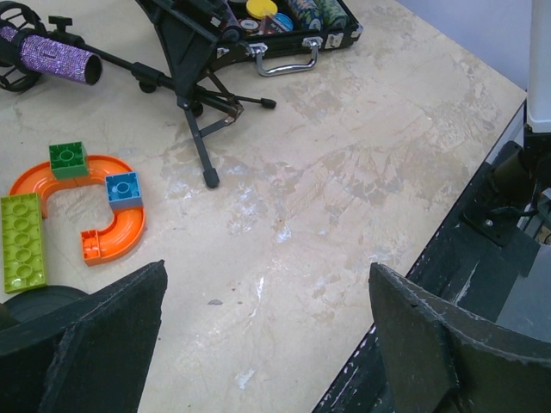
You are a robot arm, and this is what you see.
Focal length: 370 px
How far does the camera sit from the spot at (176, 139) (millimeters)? The camera is 470 millimeters from the spot at (176, 139).
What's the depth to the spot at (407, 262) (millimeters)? About 450 millimeters from the camera.
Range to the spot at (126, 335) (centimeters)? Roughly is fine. 11 centimeters.
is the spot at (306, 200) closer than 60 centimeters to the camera Yes
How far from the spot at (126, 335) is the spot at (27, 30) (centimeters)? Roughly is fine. Around 45 centimeters.
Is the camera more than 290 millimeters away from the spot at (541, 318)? Yes
